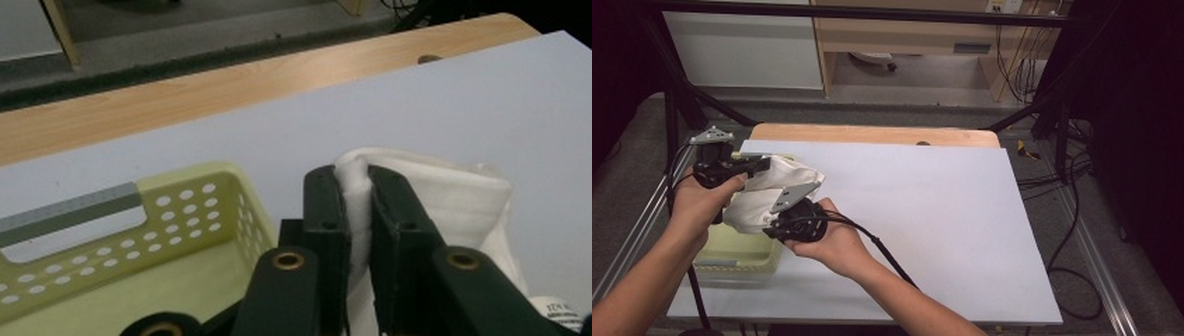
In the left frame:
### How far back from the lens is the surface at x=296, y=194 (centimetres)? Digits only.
35.5

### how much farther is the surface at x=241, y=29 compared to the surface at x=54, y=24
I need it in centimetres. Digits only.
36.0

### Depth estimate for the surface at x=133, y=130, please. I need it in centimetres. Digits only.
41.0

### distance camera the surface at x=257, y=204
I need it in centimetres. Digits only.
24.6

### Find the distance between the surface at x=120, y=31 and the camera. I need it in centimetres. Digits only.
147.5

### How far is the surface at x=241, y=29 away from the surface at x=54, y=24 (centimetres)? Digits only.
63.4

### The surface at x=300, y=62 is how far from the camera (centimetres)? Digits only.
51.4

